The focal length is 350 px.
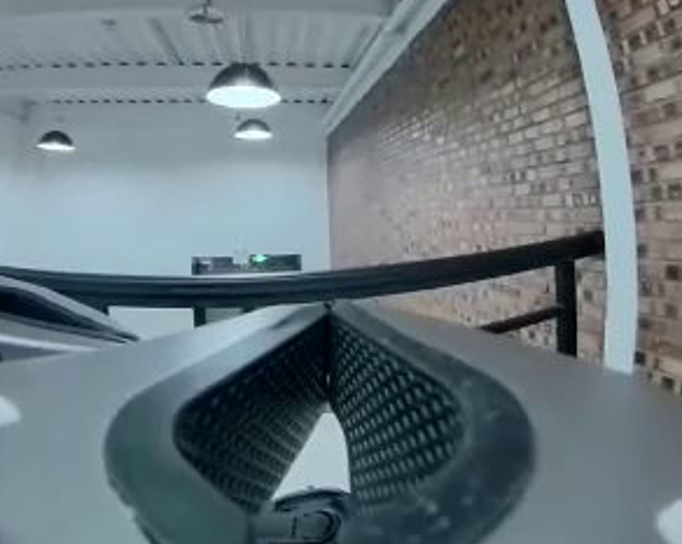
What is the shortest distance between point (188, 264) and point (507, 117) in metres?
4.356

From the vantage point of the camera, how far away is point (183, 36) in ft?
9.189

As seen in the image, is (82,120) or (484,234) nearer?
(484,234)

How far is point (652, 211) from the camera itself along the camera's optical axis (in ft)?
2.869

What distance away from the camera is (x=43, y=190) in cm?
408.3

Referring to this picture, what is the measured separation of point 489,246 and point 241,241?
3665mm

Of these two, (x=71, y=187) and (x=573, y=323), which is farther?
(x=71, y=187)

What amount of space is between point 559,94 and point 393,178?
6.232ft

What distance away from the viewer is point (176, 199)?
14.758 feet

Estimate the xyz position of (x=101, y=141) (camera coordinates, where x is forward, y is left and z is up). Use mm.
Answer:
(4152, 3402, 1582)

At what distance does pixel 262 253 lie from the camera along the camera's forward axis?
4831 mm

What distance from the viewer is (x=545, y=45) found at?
3.529 feet

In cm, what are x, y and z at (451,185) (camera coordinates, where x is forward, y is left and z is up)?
(203.8, -67.4, 49.0)

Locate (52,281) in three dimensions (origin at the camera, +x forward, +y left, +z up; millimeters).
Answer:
(782, 719, -79)

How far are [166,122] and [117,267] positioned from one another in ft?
6.971

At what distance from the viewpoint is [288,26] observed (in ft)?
9.120

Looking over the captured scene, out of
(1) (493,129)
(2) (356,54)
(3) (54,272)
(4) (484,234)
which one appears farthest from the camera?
(2) (356,54)

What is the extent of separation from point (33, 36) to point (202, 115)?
7.904ft

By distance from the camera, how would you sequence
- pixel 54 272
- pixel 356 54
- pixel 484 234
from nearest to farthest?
pixel 54 272
pixel 484 234
pixel 356 54

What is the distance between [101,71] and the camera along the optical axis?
3.146 meters

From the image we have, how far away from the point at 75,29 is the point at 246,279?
11.393ft

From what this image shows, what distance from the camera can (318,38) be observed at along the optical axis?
10.024 ft

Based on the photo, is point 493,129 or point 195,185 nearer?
point 493,129
